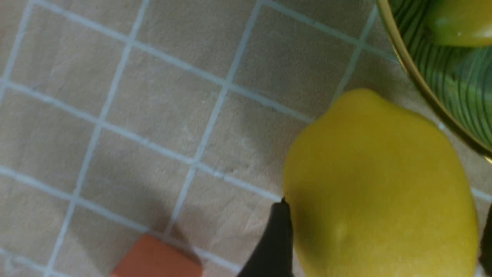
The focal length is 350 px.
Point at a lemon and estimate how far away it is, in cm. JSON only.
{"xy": [378, 192], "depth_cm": 10.6}
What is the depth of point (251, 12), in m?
0.162
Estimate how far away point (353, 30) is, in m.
0.161
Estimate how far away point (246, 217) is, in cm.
17.4
